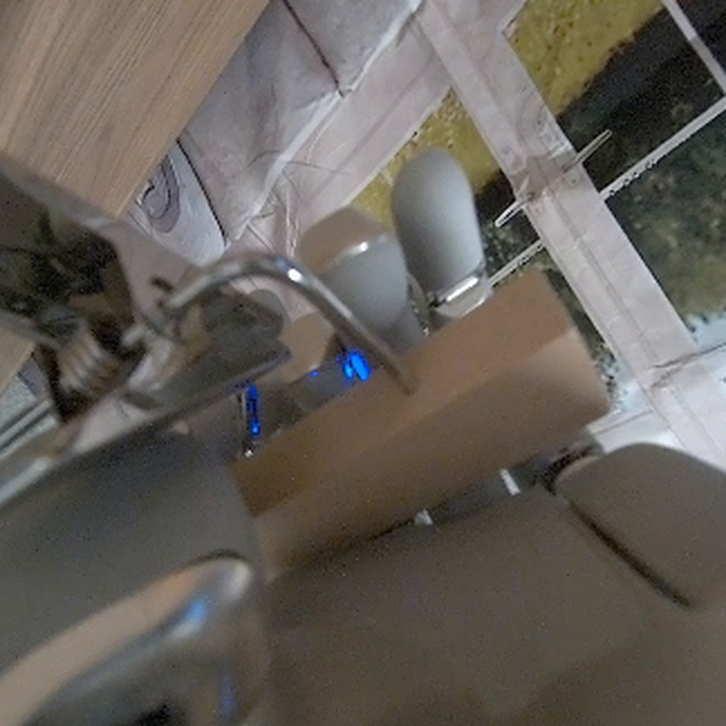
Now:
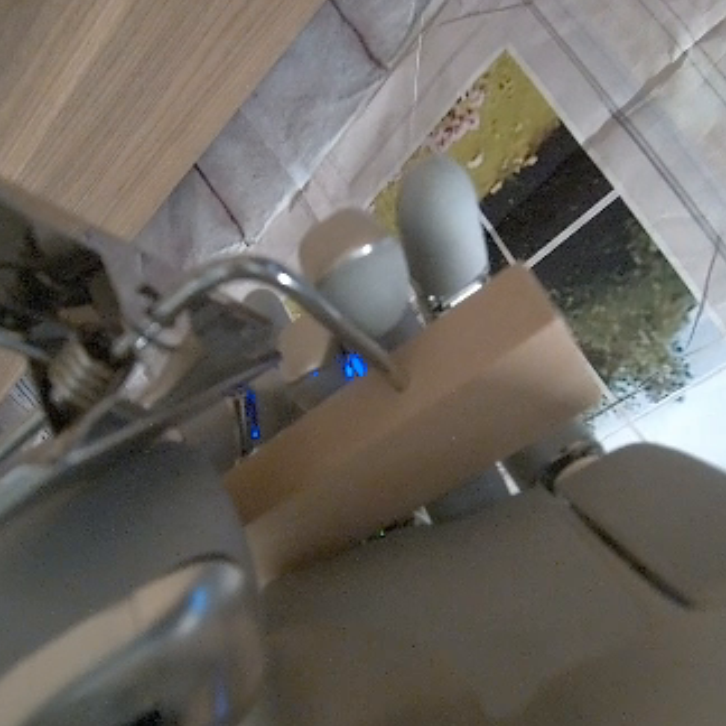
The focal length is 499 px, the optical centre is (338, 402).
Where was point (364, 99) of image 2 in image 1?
out of view
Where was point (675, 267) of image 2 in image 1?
out of view
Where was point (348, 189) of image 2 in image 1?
[478, 5]
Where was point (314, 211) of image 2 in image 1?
[431, 41]
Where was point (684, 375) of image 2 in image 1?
out of view
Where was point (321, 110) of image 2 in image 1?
out of view
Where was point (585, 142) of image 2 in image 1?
out of view
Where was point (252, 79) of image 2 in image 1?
out of view
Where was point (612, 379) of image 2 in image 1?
out of view
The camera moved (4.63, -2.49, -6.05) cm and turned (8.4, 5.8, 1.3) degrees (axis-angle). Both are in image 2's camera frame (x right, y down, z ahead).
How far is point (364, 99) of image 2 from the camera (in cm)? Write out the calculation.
Match in image 1: out of view, so can't triangulate
Depth by eye ≈ 41.6 cm
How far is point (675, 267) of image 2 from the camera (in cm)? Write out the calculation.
Match in image 1: out of view, so can't triangulate
Depth by eye ≈ 32.5 cm
